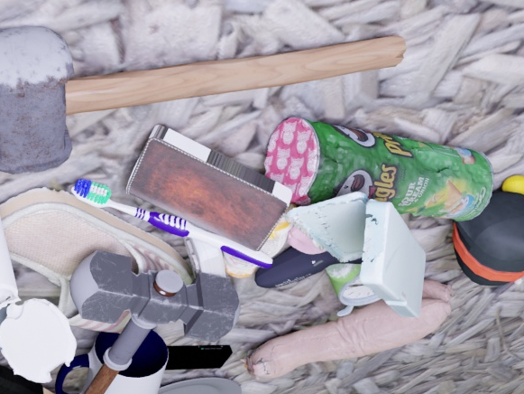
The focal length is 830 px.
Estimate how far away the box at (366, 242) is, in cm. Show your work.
Edge pixels: (295, 207), (419, 315)
Physical span parallel to the image plane ≈ 14.3 cm
Apparent span = √((419 − 295)² + (315 − 207)²) = 164 px
Distance = focal length × physical span ÷ apparent span = 830 × 14.3 ÷ 164 = 72.4 cm
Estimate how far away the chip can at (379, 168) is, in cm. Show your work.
Edge pixels: (265, 155), (491, 196)
Physical span parallel to the image plane ≈ 20.7 cm
Apparent span = √((491 − 265)² + (196 − 155)²) = 230 px
Distance = focal length × physical span ÷ apparent span = 830 × 20.7 ÷ 230 = 74.7 cm
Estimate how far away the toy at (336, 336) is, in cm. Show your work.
Edge pixels: (251, 375), (450, 299)
Physical span parallel to the image plane ≈ 26.2 cm
Apparent span = √((450 − 251)² + (375 − 299)²) = 213 px
Distance = focal length × physical span ÷ apparent span = 830 × 26.2 ÷ 213 = 102.1 cm
